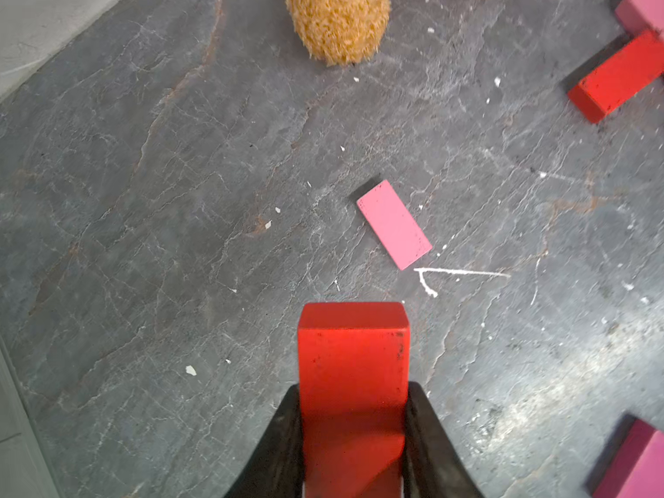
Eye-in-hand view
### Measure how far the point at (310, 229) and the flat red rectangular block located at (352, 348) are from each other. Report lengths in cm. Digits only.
17.1

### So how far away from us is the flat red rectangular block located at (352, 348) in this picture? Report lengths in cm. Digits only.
7.4

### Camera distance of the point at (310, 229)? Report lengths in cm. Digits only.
23.9

